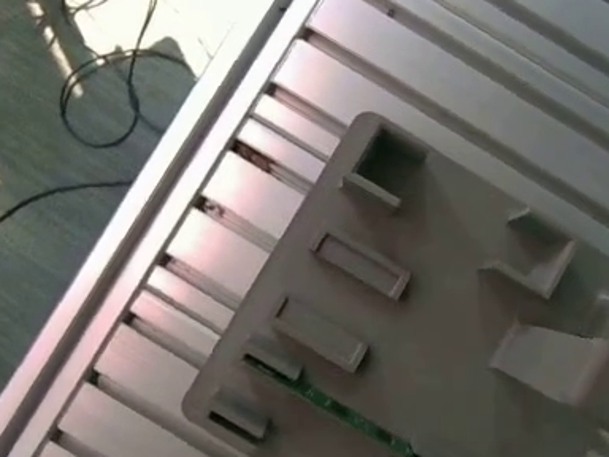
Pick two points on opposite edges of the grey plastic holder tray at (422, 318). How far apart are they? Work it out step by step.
True size ≈ 21.5 cm
Edges: (270, 258), (585, 452)
Size in pixels = √((585 - 270)² + (452 - 258)²) = 370 px
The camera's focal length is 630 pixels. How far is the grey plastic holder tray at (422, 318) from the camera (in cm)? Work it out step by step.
Depth = focal length · true size / size in pixels = 630 · 21.5 / 370 = 36.6 cm
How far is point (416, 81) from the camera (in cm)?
37.6
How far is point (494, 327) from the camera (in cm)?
36.4
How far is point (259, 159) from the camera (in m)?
0.378
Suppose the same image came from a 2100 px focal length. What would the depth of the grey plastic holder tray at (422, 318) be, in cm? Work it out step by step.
Depth = focal length · true size / size in pixels = 2100 · 21.5 / 370 = 122.0 cm
